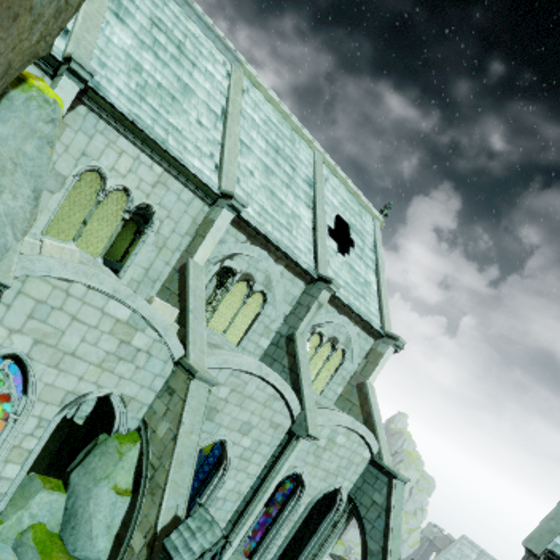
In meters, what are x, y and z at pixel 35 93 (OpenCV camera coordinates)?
(-3.45, -2.58, 7.23)

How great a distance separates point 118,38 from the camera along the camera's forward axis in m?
16.3

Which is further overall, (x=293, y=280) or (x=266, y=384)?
(x=293, y=280)

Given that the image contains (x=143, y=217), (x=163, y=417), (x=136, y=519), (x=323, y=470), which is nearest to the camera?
(x=136, y=519)

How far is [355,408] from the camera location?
23.9m

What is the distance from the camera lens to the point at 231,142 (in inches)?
757

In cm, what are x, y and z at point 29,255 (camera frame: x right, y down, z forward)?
(-590, -55, 1160)

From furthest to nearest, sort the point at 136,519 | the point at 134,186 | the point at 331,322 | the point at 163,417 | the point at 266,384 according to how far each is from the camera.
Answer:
1. the point at 331,322
2. the point at 266,384
3. the point at 134,186
4. the point at 163,417
5. the point at 136,519

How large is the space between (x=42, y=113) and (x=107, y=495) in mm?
9852

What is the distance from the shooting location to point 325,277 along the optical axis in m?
20.9

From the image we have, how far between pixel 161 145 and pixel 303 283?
27.4 ft

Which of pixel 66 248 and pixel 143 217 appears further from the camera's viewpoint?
pixel 143 217

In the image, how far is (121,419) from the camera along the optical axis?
13.9 m

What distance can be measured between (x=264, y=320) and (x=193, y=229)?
5.20 meters

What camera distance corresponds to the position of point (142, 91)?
16.3 metres

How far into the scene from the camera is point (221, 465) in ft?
55.5

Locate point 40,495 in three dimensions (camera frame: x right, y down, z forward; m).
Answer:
(-6.52, 5.85, 12.66)

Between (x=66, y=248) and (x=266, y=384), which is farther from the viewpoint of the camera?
(x=266, y=384)

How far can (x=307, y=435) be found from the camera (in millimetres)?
17608

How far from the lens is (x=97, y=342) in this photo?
12.8 m

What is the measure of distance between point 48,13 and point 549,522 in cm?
2487

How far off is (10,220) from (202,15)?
15817 millimetres

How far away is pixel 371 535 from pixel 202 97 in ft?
60.0
